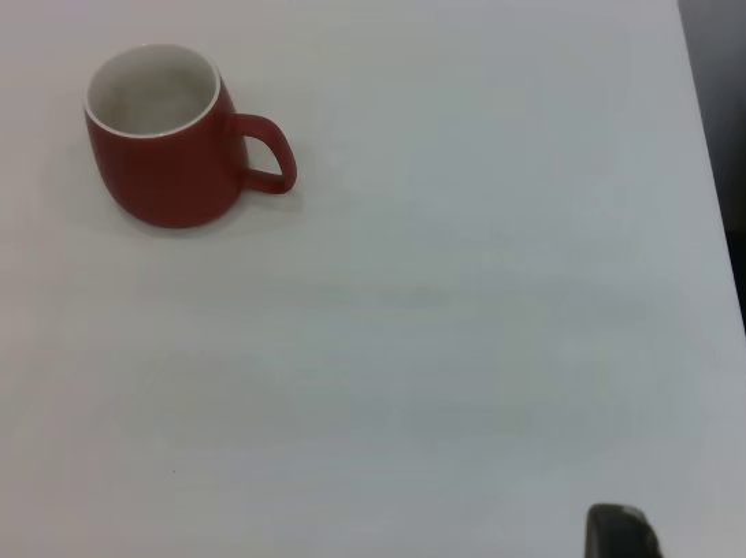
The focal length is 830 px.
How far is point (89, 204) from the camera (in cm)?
57.2
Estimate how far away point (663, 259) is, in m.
0.582
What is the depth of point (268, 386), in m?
0.516
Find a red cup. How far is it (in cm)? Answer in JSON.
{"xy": [162, 137], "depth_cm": 48.6}
